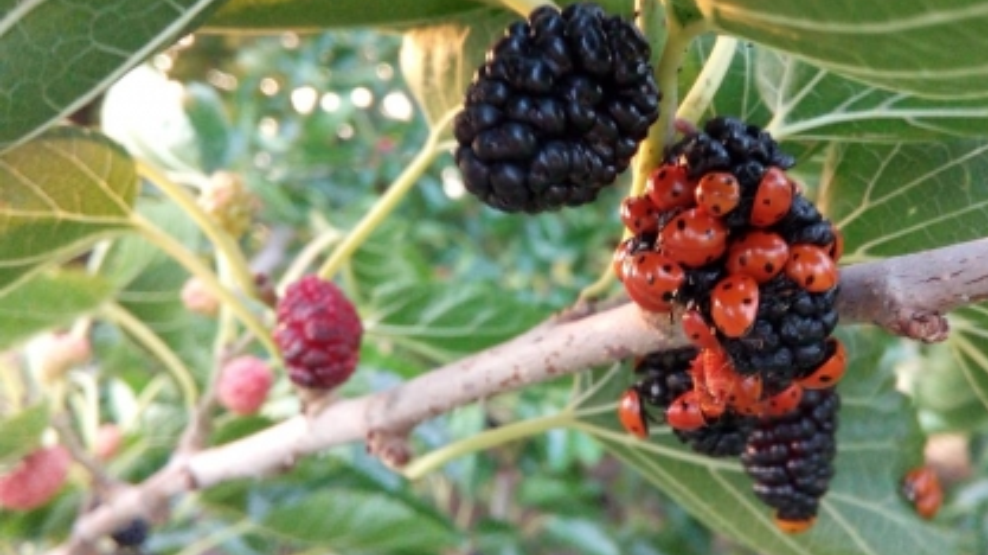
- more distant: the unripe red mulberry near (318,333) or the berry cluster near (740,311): unripe red mulberry
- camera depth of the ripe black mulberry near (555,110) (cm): 12.9
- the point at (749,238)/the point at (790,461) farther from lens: point at (790,461)
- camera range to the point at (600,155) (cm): 13.2
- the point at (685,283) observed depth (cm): 13.1
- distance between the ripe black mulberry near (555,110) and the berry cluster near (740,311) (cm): 2.7
